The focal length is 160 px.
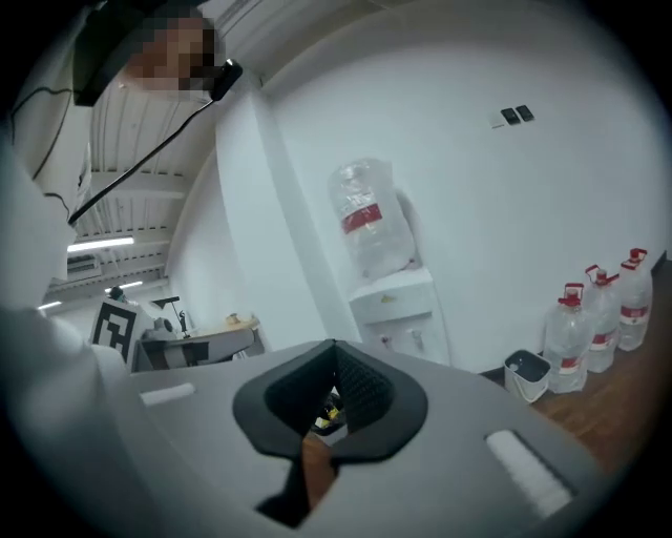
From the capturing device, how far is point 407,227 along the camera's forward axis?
0.551m

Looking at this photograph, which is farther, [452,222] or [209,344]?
[452,222]

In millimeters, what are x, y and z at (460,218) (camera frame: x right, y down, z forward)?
(564, -220, 598)

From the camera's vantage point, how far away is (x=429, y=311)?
444 mm

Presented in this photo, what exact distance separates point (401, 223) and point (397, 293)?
0.248 meters

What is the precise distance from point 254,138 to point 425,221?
3.623ft

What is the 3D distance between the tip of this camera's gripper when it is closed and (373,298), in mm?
433

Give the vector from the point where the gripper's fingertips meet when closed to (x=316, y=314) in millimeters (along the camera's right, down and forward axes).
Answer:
(-89, 180, 638)

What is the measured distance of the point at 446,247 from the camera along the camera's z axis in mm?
649

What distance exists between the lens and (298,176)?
0.931 m

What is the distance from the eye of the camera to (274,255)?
0.809 metres

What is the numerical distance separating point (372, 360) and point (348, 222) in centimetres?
53.1

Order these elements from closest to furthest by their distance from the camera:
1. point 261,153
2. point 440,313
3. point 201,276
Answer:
point 440,313, point 261,153, point 201,276

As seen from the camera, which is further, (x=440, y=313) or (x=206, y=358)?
(x=440, y=313)

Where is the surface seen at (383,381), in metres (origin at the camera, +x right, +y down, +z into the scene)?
(0.021, 0.052, 0.061)

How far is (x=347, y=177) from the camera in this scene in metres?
0.526

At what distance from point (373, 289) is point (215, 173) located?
2.172m

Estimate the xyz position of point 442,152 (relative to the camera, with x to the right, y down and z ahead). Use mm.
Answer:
(500, -536, 569)

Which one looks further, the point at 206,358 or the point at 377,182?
the point at 377,182

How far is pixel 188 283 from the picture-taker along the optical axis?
2.522 meters

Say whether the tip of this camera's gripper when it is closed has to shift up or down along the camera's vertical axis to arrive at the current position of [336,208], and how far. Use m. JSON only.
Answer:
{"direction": "up", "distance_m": 0.281}

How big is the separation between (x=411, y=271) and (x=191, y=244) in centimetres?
312.2

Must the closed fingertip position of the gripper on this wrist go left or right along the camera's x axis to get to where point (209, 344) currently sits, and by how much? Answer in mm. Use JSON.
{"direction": "left", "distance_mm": 129}

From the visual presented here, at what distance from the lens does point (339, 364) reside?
96mm

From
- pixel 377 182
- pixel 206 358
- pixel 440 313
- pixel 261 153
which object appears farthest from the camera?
pixel 261 153

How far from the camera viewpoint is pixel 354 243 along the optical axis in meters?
0.579

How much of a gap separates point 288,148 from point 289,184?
351 millimetres
